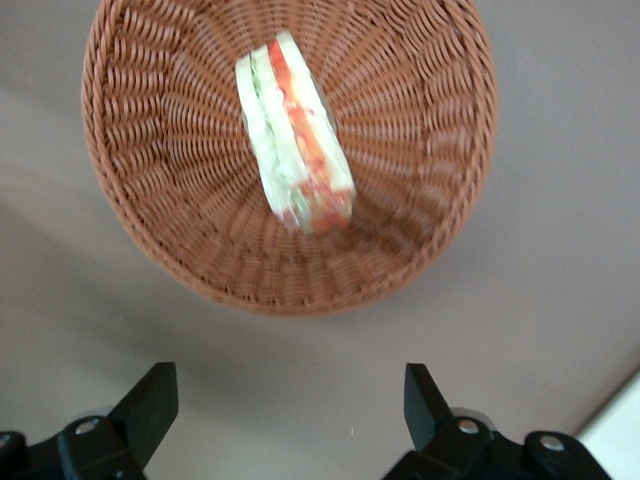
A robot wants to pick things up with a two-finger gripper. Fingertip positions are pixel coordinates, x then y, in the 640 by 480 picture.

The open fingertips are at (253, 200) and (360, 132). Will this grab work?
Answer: Yes

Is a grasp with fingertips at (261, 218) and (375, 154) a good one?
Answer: Yes

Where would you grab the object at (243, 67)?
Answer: [[239, 169], [367, 150]]

